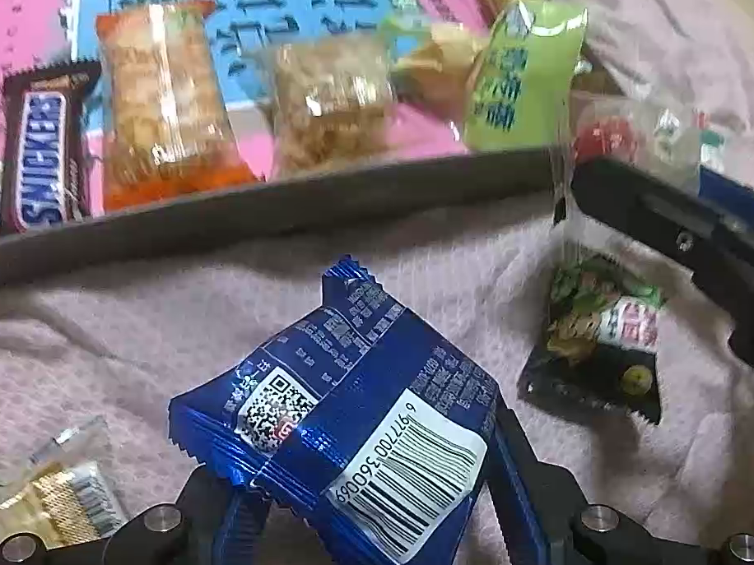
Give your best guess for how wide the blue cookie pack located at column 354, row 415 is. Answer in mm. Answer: 51 mm wide.
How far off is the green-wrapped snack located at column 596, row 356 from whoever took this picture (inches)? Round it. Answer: The camera is 6 in from the green-wrapped snack located at column 596, row 356.
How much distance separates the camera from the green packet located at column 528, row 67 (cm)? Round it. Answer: Close to 19 cm.
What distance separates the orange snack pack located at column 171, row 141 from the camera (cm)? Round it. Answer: The depth is 14 cm.
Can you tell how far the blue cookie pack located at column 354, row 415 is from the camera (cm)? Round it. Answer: It's about 9 cm away.
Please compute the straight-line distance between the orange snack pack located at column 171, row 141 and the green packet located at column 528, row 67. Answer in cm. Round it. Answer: It comes to 14 cm.
